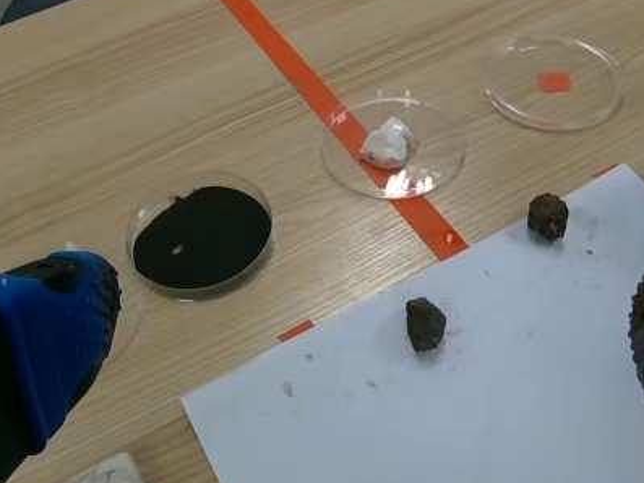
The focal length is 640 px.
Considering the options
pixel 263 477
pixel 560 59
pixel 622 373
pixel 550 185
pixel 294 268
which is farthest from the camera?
pixel 560 59

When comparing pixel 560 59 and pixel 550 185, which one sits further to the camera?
pixel 560 59

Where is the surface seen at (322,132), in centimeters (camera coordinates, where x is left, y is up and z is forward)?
(0.0, 7.3, 43.7)

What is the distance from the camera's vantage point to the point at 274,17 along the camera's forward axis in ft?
1.697

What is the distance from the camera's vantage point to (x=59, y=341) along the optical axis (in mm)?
97

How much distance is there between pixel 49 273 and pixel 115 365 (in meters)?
0.257

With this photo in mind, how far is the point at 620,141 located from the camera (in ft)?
1.376

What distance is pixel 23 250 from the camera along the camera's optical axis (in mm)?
389

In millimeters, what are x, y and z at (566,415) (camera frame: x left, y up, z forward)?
(-120, -86, 311)

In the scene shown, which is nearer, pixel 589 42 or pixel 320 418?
pixel 320 418

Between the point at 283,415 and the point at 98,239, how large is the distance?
16.6 centimetres

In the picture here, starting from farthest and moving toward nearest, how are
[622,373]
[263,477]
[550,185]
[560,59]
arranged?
1. [560,59]
2. [550,185]
3. [622,373]
4. [263,477]

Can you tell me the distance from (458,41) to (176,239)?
261 millimetres

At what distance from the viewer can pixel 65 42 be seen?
1.677 feet

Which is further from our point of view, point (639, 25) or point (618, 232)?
point (639, 25)

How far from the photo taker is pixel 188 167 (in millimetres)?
423

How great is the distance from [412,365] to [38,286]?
0.262 meters

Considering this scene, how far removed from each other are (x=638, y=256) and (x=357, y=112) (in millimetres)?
200

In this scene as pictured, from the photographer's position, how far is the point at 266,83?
469 millimetres

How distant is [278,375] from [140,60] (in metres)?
0.290

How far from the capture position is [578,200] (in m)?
0.392

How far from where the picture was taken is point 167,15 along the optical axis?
52.6cm

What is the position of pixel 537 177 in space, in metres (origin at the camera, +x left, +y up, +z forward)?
(-0.134, 0.040, 0.405)
